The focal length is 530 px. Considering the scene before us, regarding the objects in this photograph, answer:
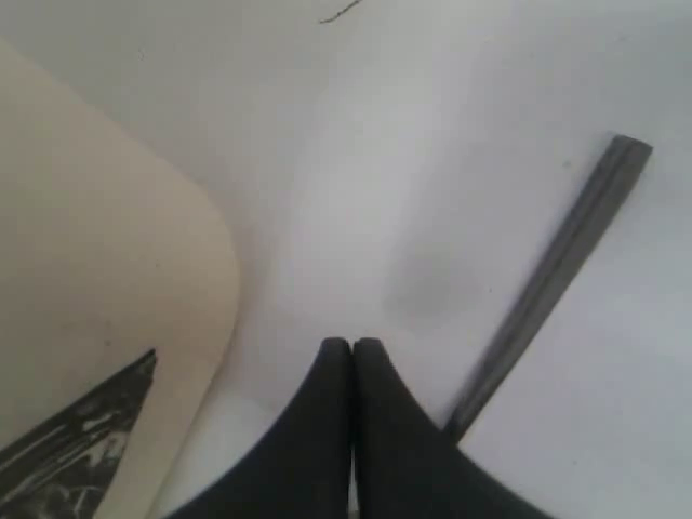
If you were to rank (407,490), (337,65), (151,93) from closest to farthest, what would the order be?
(407,490), (337,65), (151,93)

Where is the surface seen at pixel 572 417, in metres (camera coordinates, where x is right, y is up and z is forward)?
(0.054, -0.043, 0.127)

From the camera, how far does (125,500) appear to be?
0.454 ft

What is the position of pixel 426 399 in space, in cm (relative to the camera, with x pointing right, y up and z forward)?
(2.2, -4.3, 14.1)

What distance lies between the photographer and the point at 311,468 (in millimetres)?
70

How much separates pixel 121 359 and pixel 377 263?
74 millimetres

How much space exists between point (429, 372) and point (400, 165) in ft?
0.208

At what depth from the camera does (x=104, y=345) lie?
0.114 m

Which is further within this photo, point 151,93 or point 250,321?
point 151,93

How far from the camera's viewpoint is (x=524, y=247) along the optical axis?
144 mm

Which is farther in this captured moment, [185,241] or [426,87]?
[426,87]

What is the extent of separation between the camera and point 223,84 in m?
0.208

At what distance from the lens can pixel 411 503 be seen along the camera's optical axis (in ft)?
0.201

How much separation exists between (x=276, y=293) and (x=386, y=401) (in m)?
0.086

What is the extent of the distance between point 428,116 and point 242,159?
6.8 centimetres

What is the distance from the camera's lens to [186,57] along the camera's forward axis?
220 millimetres

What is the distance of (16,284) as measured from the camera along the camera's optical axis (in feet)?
0.309

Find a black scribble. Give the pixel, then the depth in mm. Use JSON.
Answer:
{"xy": [76, 438], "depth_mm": 112}
